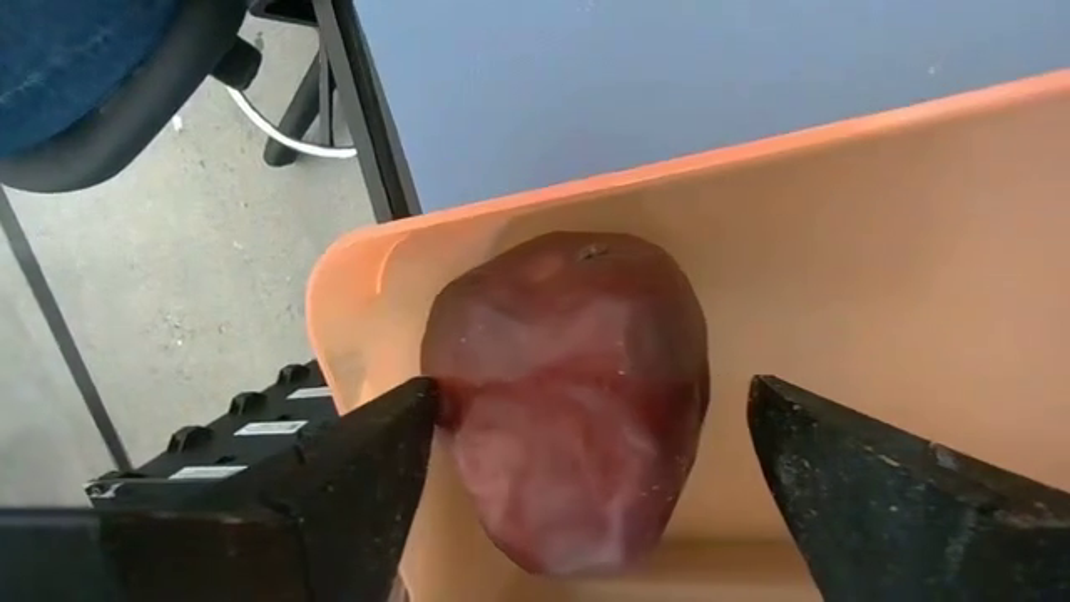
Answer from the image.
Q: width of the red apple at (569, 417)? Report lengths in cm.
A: Around 5.2 cm, I'd say.
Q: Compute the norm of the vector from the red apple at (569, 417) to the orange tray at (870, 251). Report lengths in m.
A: It comes to 0.095 m.
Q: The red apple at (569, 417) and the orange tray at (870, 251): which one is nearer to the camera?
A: The red apple is in front.
